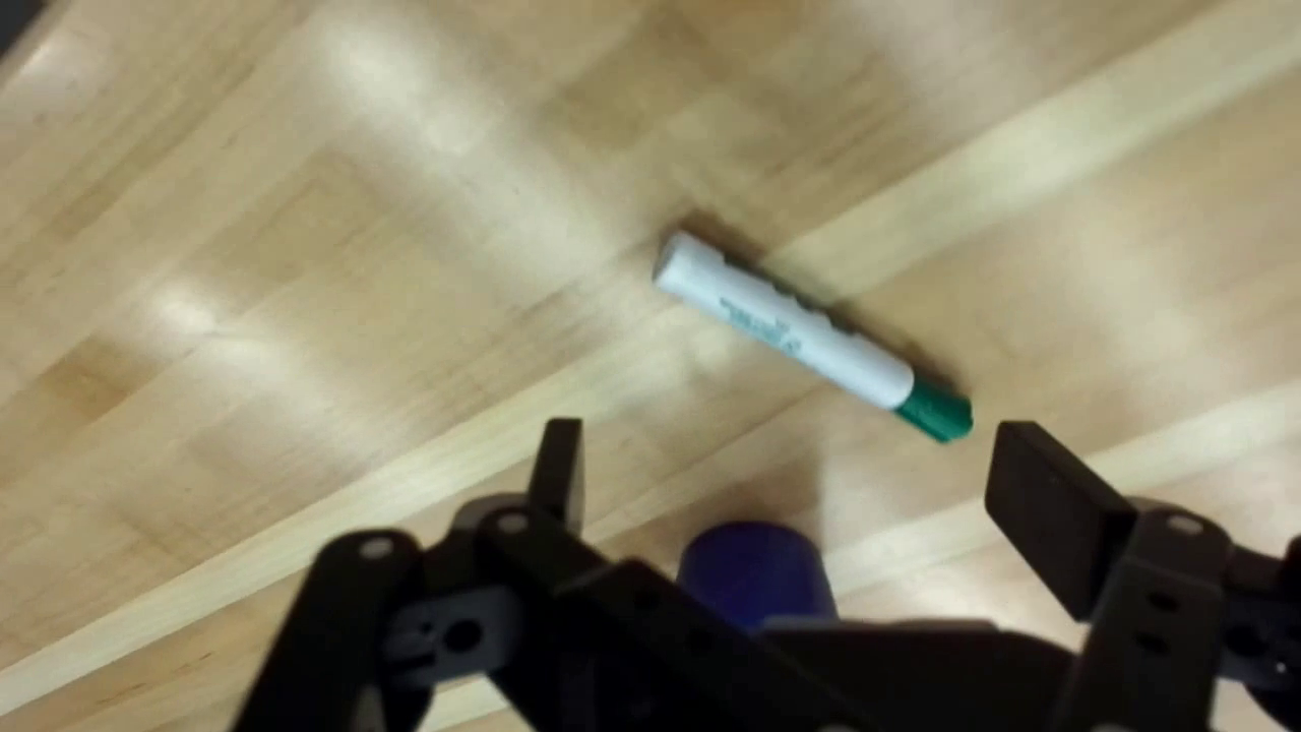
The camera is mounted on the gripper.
i wonder if the marker is wider than 0.007 m
Return a boolean.
True
Distance of the cup from the lens?
0.279 m
what depth is the marker at
0.238 m
